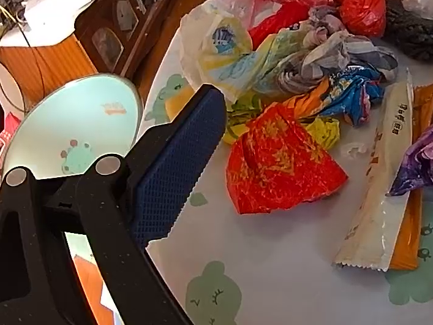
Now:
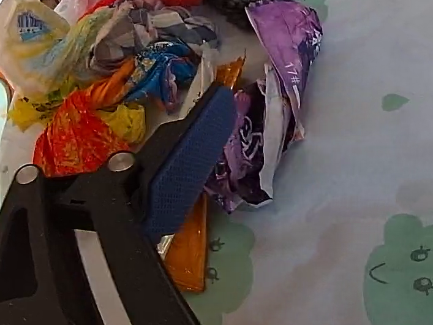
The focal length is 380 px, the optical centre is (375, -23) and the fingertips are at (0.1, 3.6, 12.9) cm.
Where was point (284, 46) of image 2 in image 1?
out of view
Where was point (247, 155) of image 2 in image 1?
out of view
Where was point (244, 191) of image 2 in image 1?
out of view
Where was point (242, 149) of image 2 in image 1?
out of view
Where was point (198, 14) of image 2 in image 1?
[380, 44]
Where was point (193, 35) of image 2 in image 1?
[384, 62]
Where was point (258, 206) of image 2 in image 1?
out of view
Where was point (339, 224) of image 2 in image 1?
out of view
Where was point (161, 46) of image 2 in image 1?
[353, 69]
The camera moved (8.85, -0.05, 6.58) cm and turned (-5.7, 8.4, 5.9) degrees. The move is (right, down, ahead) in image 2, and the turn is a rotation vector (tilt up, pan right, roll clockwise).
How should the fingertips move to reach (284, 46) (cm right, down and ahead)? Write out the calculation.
Match in image 1: out of view, so can't triangulate
Depth by eye ≈ 19.8 cm
Right of the camera ≈ -4.9 cm
Down from the camera ≈ 3.7 cm
From the fingertips = (right, down, depth) - fingertips = (-4.9, 3.7, 19.8) - (0.1, 3.6, 12.9) = (-5.0, 0.1, 6.9) cm
Between the fingers? no
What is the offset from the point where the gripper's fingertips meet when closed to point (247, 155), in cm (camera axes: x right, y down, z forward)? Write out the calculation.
Match in image 1: out of view, so can't triangulate
Depth by eye ≈ 15.3 cm
Right of the camera ≈ -5.9 cm
Down from the camera ≈ 8.1 cm
From the fingertips = (right, down, depth) - fingertips = (-5.9, 8.1, 15.3) - (0.1, 3.6, 12.9) = (-6.0, 4.5, 2.4) cm
Between the fingers? no
